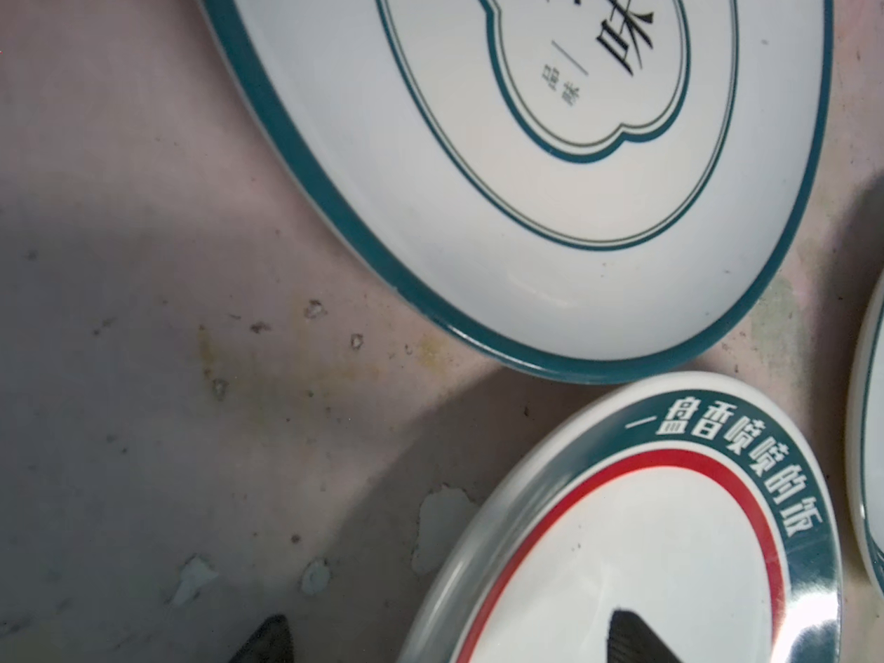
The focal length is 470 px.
**Question:** How far away from the fingertips is the white teal-rimmed round plate at x=519, y=81?
**Answer:** The white teal-rimmed round plate at x=519, y=81 sits 11.5 centimeters from the gripper's fingertips.

